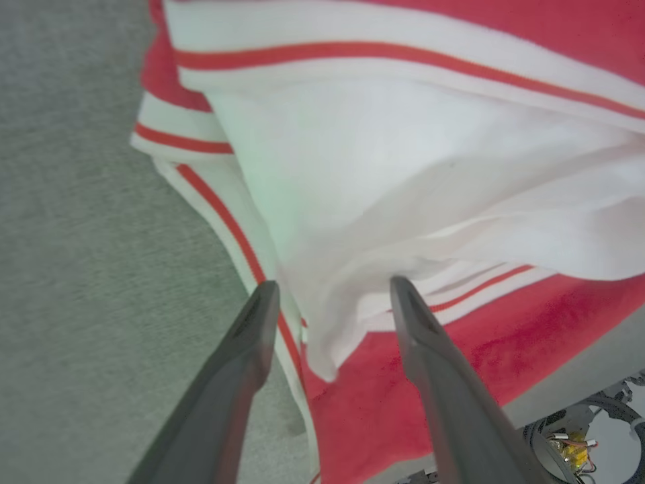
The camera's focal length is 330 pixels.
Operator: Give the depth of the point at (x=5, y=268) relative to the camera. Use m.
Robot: It's roughly 0.111 m from the lens.
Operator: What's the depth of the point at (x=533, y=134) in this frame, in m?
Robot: I'd say 0.109 m.
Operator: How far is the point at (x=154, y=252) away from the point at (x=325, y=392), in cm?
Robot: Approximately 9.1 cm.
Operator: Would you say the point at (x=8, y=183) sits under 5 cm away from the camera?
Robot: No
